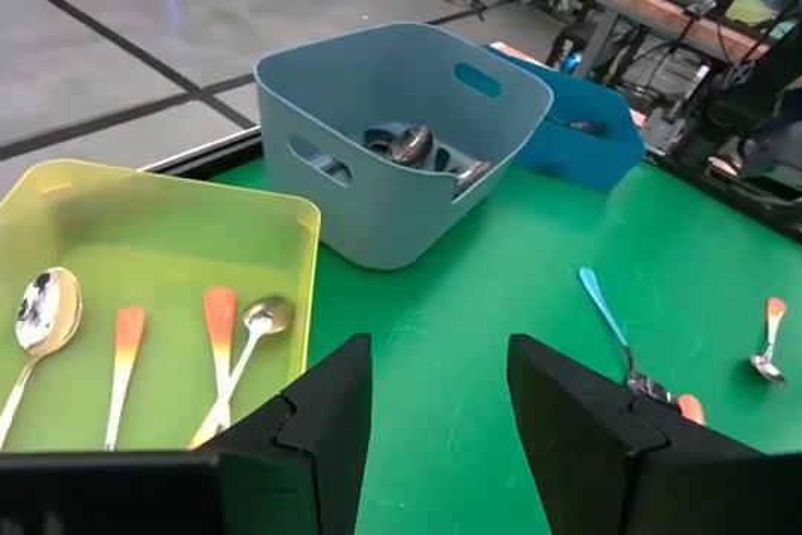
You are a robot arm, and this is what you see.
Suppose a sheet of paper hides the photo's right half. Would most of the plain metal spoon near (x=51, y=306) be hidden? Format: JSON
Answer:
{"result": "no"}
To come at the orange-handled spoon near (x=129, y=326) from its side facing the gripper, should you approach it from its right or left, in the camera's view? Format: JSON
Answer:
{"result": "right"}
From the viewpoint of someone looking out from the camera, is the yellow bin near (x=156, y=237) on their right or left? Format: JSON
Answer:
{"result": "left"}
